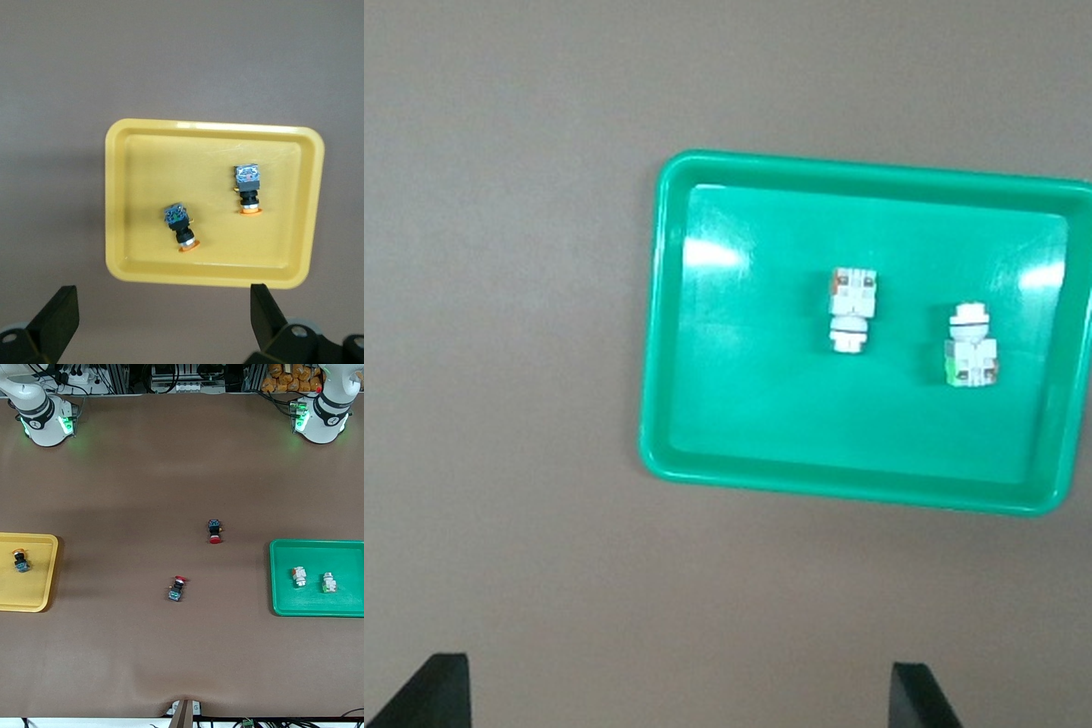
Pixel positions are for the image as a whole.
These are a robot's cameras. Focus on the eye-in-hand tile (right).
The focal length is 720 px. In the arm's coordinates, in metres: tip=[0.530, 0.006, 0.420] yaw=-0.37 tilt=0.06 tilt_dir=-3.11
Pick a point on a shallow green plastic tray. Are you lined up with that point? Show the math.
Shallow green plastic tray: pixel (674, 389)
Where the gripper would land: (744, 451)
Offset right in the picture ≈ -0.055 m
Offset up in the picture ≈ 0.051 m
Picture right, in the arm's axes = (cos(yaw), sin(yaw)) = (cos(-0.37), sin(-0.37)) = (0.932, -0.362)
Picture up, in the arm's axes = (-sin(yaw), cos(yaw)) = (0.362, 0.932)
Move = offset right * picture right + offset up * picture up = -0.055 * (0.932, -0.362) + 0.051 * (0.362, 0.932) = (-0.033, 0.067) m
Goal = tip + move = (0.530, 0.006) + (-0.033, 0.067) = (0.497, 0.073) m
Length of the move = sqrt((-0.033)^2 + 0.067^2) = 0.075 m
Lined up (within 0.02 m)? 0.075 >= 0.02, so no
